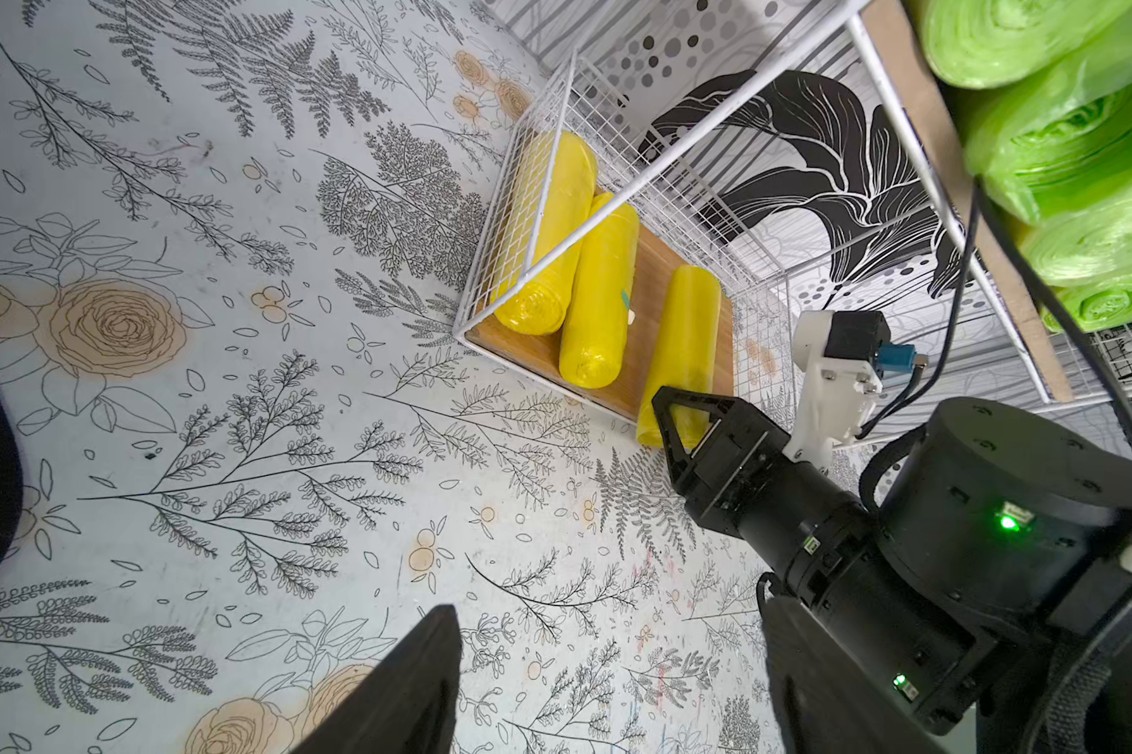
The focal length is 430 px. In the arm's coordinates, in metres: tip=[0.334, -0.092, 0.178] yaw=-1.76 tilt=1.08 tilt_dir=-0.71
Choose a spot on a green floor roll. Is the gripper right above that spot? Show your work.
Green floor roll: at (1091, 128)
Going straight down, the gripper lands at: (374, 593)
Error right in the image: about 0.092 m
Error up in the image: about 0.121 m
Image right, in the arm's axes = (cos(yaw), sin(yaw)) = (cos(-1.76), sin(-1.76)) = (-0.188, -0.982)
Image up, in the arm's axes = (-sin(yaw), cos(yaw)) = (0.982, -0.188)
Move = error right * image right + error up * image up = 0.092 * (-0.188, -0.982) + 0.121 * (0.982, -0.188) = (0.102, -0.113) m
Goal = tip + move = (0.334, -0.092) + (0.102, -0.113) = (0.436, -0.205) m
Length of the move = sqrt(0.102^2 + (-0.113)^2) = 0.152 m
Lined up (within 0.02 m)? 0.152 >= 0.02, so no
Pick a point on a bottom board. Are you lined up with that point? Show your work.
Bottom board: at (531, 352)
Going straight down, the gripper lands at: (374, 593)
Error right in the image: about 0.069 m
Error up in the image: about 0.139 m
Image right, in the arm's axes = (cos(yaw), sin(yaw)) = (cos(-1.76), sin(-1.76)) = (-0.188, -0.982)
Image up, in the arm's axes = (-sin(yaw), cos(yaw)) = (0.982, -0.188)
Move = error right * image right + error up * image up = 0.069 * (-0.188, -0.982) + 0.139 * (0.982, -0.188) = (0.124, -0.094) m
Goal = tip + move = (0.334, -0.092) + (0.124, -0.094) = (0.458, -0.186) m
Length of the move = sqrt(0.124^2 + (-0.094)^2) = 0.156 m
Lined up (within 0.02 m)? 0.156 >= 0.02, so no
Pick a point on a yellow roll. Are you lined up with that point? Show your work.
Yellow roll: at (683, 360)
Going straight down, the gripper lands at: (374, 593)
Error right in the image: about 0.176 m
Error up in the image: about 0.150 m
Image right, in the arm's axes = (cos(yaw), sin(yaw)) = (cos(-1.76), sin(-1.76)) = (-0.188, -0.982)
Image up, in the arm's axes = (-sin(yaw), cos(yaw)) = (0.982, -0.188)
Move = error right * image right + error up * image up = 0.176 * (-0.188, -0.982) + 0.150 * (0.982, -0.188) = (0.114, -0.201) m
Goal = tip + move = (0.334, -0.092) + (0.114, -0.201) = (0.448, -0.293) m
Length of the move = sqrt(0.114^2 + (-0.201)^2) = 0.231 m
Lined up (within 0.02 m)? 0.231 >= 0.02, so no
